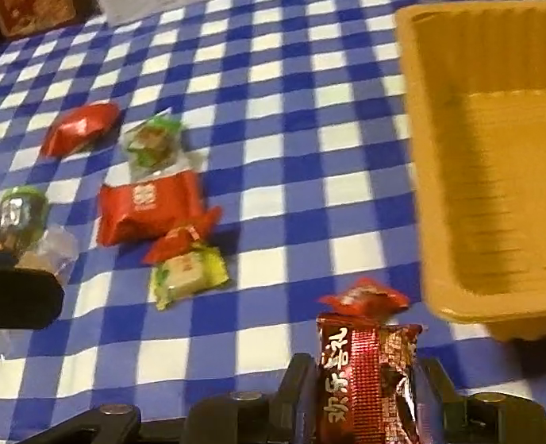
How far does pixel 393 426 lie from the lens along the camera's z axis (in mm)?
129

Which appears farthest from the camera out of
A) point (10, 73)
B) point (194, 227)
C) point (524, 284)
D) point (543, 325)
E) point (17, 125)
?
point (10, 73)

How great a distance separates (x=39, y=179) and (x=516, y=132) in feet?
1.214

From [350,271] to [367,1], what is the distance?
347mm

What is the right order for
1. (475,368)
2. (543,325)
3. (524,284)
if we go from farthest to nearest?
(524,284) > (475,368) > (543,325)

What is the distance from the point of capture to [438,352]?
27.5cm

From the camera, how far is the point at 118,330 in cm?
33.0

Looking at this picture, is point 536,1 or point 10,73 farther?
point 10,73

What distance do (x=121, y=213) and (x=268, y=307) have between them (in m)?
0.118

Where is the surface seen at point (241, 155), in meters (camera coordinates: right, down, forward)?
(-0.023, -0.047, 0.422)

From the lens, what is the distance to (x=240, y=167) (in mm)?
412

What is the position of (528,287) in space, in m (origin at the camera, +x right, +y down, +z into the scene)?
(0.132, 0.034, 0.288)

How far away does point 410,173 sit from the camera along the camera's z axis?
1.216 feet

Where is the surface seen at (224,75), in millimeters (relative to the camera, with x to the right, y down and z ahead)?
(-44, -128, 510)

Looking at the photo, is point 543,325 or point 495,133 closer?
point 543,325

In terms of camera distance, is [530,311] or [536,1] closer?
[530,311]

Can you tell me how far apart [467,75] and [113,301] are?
28.9cm

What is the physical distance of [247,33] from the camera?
1.839ft

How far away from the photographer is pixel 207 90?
49.8 cm

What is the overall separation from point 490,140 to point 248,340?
0.685 feet

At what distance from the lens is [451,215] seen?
279 millimetres

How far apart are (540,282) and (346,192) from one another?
0.443ft

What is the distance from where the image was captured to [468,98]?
16.27 inches
